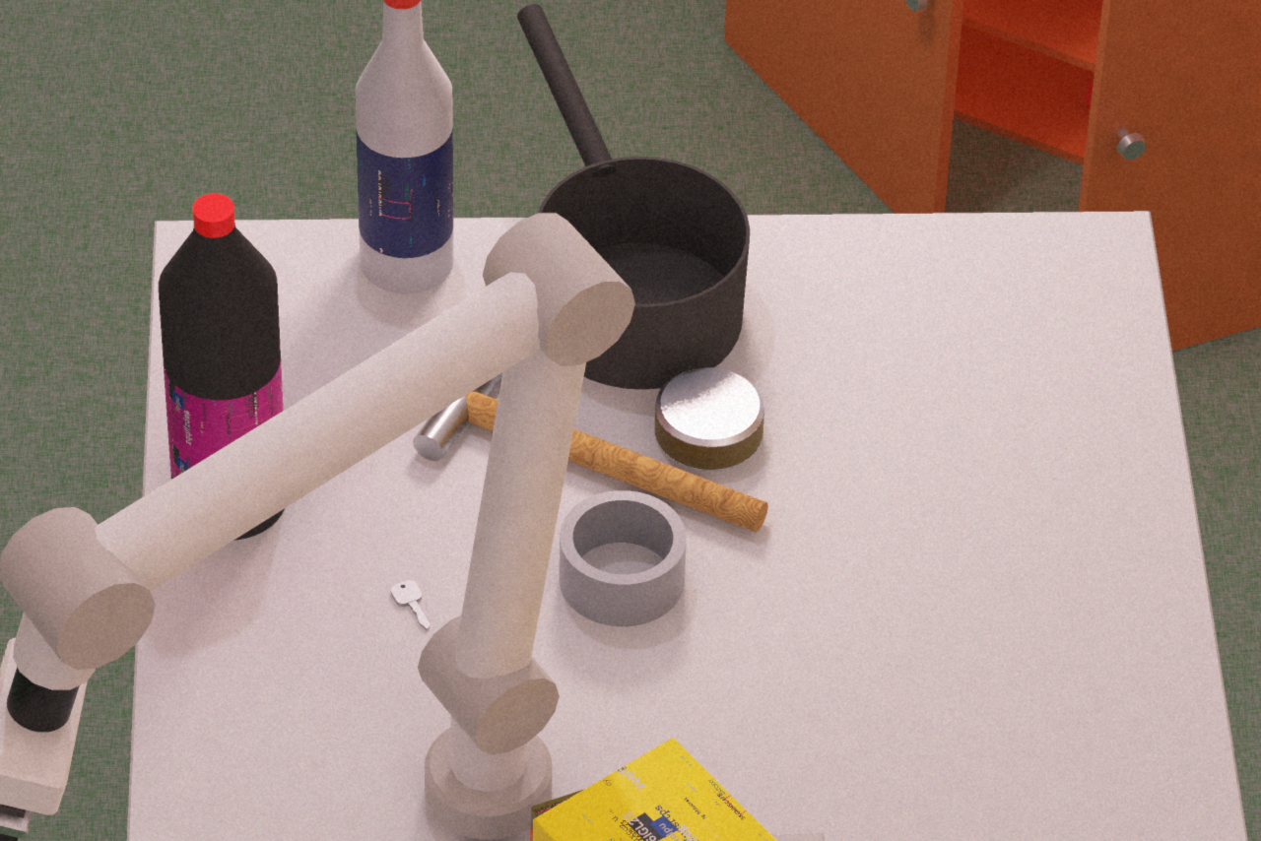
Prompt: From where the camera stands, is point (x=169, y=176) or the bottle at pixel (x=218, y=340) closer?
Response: the bottle at pixel (x=218, y=340)

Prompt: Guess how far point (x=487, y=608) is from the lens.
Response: 3.44 meters

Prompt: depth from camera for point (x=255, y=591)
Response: 3.74 meters

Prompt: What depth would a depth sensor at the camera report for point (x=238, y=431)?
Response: 3.69 meters

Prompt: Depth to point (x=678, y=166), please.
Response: 3.94 meters

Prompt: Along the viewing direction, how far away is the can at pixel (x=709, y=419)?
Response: 3.82 meters

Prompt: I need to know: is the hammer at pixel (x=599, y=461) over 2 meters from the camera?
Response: yes

